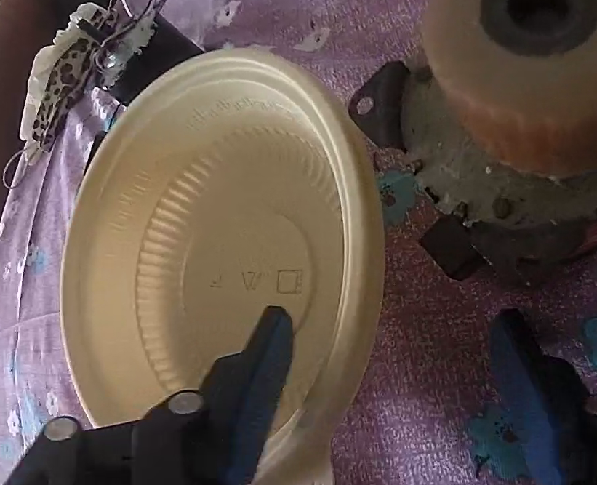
**Pixel x=463, y=351 and the motor at x=542, y=135: which one is nearer to the camera?**
the motor at x=542, y=135

**From the camera's point of view, is pixel x=160, y=150 more than 30 centimeters away? Write 1 for yes and 0 for no.**
0

**If you measured from the camera, would pixel x=139, y=222 or pixel x=505, y=181 be closer?**
pixel x=505, y=181

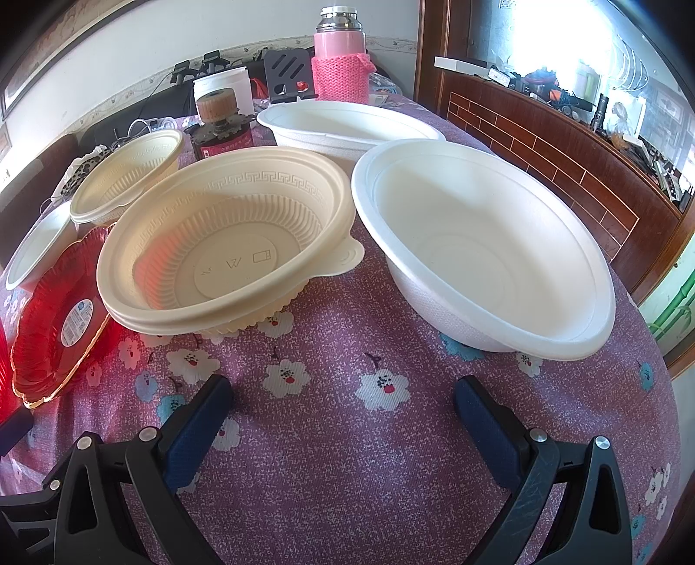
**The flowered tablecloth at x=339, y=456 and the white tub at x=244, y=90: which one is nearer to the camera?**
the flowered tablecloth

**From the camera's point of view, is the big white foam bowl at x=482, y=248 more than 10 centimeters away? Write 1 for yes and 0 for no.**
1

**If you measured from the camera, would pixel x=498, y=167 or pixel x=437, y=406 be closer?**
pixel x=437, y=406

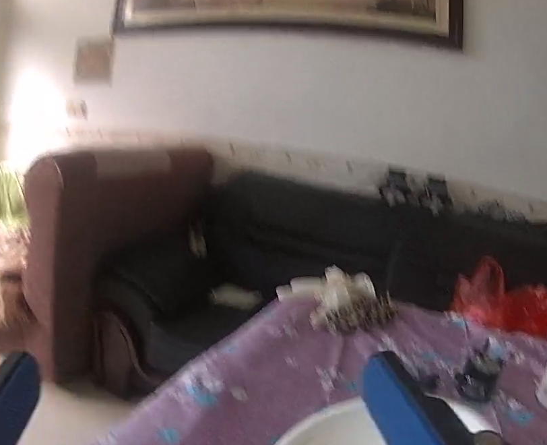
**Pixel x=446, y=145 and pixel x=450, y=307: which one is nearer to the camera?**
pixel x=450, y=307

**From the camera's point of view, is pixel x=39, y=261 more than 65 centimeters away? Write 1 for yes and 0 for no.**
1

**If you measured from the camera, would pixel x=502, y=253 or pixel x=215, y=147 be closer?**
pixel x=502, y=253

